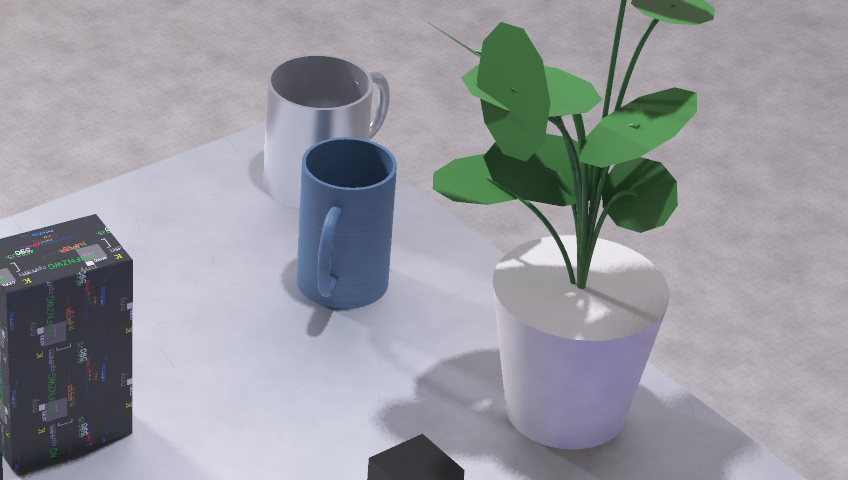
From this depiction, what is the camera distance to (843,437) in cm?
335.8

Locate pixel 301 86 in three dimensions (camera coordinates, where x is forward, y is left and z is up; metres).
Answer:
(2.198, 0.104, 0.131)

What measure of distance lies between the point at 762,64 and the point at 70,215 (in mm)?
2157

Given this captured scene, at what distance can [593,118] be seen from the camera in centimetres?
395.2

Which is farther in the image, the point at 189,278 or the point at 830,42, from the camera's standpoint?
the point at 830,42

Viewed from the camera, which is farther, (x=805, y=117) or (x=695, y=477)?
(x=805, y=117)

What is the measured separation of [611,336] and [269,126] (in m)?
0.428

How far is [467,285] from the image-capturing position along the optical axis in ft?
6.892

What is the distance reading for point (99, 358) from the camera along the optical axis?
6.108 ft

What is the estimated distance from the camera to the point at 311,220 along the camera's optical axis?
202.9 cm

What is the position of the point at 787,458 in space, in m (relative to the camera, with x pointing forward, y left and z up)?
(3.316, -0.467, -0.280)

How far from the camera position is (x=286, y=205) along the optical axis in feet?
7.141

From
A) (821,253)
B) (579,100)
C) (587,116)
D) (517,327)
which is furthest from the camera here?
(587,116)

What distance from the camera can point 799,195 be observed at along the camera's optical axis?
3.816 meters

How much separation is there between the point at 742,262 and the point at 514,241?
1.065 feet

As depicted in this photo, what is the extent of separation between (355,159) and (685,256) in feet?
5.446

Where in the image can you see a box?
(64, 340)

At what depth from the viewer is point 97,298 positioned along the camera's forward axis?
6.004 feet
